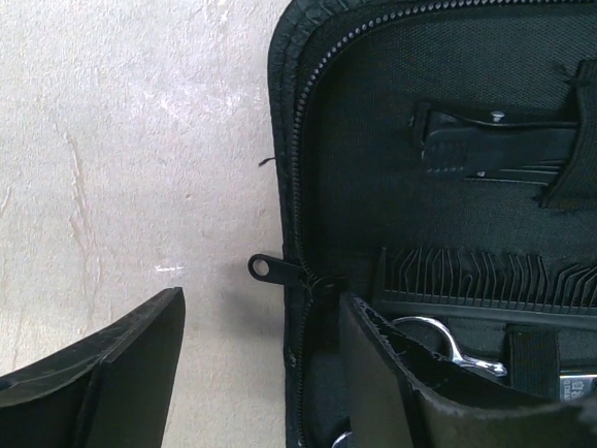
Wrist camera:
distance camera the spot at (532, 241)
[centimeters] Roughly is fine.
The spot at (532, 241) lies at roughly 14 centimeters from the camera.
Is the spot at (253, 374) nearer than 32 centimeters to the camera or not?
yes
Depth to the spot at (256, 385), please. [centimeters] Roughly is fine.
The z-distance from the camera to the spot at (256, 385) is 18 centimeters.
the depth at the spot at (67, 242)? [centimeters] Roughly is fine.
The distance from the camera to the spot at (67, 242) is 17 centimeters.
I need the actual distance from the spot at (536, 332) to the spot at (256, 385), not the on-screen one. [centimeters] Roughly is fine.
Measured point to point, the spot at (536, 332) and the spot at (256, 385) are 10 centimeters apart.
